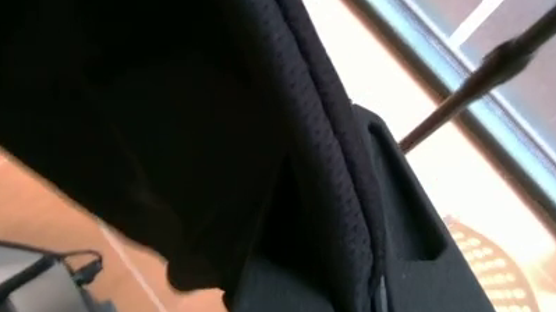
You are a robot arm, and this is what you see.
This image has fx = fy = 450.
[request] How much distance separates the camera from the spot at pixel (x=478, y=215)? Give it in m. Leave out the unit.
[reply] 1.354
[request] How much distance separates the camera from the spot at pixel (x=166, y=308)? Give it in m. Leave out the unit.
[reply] 1.056
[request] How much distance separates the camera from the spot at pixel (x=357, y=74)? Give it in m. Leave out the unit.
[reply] 1.310
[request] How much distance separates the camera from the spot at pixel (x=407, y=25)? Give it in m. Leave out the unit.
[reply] 1.346
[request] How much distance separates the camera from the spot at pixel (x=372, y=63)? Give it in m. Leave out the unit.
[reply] 1.327
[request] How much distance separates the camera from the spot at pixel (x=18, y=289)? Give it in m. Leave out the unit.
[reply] 0.792
